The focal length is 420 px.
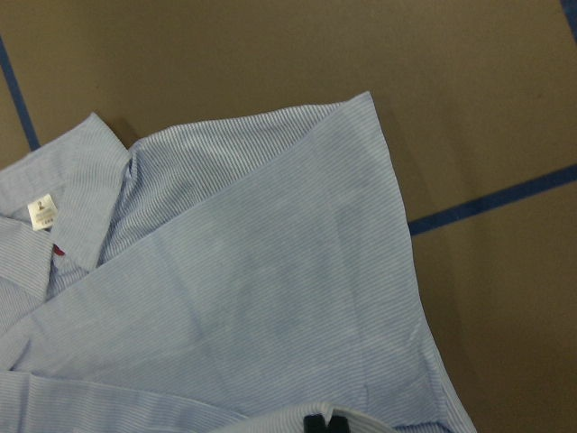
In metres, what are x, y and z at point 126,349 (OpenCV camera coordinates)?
(-0.129, 0.106, 0.329)

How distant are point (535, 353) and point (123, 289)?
11.75 inches

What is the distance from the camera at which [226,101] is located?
0.304 meters

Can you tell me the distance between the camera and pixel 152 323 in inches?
12.64

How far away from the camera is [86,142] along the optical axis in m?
0.329

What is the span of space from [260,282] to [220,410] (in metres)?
0.102

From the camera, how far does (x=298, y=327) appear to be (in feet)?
0.983

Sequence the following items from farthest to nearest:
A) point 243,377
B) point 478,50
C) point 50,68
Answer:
point 50,68, point 243,377, point 478,50

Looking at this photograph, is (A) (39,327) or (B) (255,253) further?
(A) (39,327)

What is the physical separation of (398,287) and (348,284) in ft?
0.111

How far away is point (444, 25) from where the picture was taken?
0.272 metres

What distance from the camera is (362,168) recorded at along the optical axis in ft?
0.902

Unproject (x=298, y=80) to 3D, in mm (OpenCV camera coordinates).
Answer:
(6, -94, 291)

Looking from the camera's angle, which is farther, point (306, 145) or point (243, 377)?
point (243, 377)

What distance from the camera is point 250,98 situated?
0.299 meters

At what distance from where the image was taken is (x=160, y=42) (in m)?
0.312

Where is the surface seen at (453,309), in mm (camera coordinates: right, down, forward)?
(111, 64, 282)

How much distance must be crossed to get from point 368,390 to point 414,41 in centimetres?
24.1

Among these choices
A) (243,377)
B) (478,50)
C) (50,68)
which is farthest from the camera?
(50,68)

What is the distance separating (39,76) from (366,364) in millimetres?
340

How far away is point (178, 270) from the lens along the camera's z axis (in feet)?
1.026

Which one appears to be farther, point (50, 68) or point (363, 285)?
point (50, 68)
